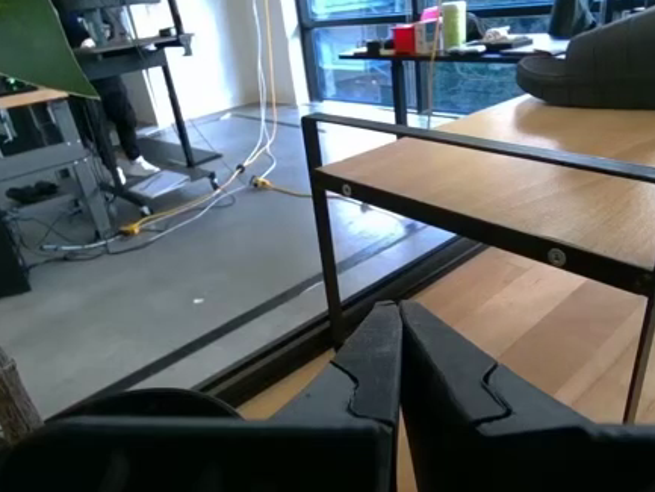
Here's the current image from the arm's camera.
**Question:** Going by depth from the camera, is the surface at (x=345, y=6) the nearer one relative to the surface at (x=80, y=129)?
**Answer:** No

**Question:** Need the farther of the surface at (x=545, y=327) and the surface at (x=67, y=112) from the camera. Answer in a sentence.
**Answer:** The surface at (x=67, y=112) is the more distant one.

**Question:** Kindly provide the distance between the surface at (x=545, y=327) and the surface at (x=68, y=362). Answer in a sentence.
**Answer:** That's roughly 1.85m.

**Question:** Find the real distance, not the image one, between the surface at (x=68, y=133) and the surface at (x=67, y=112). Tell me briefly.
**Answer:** About 0.11m.

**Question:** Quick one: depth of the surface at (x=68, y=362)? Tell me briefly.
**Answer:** Roughly 1.80m.

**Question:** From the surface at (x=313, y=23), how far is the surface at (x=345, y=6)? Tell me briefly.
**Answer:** Looks like 0.44m.

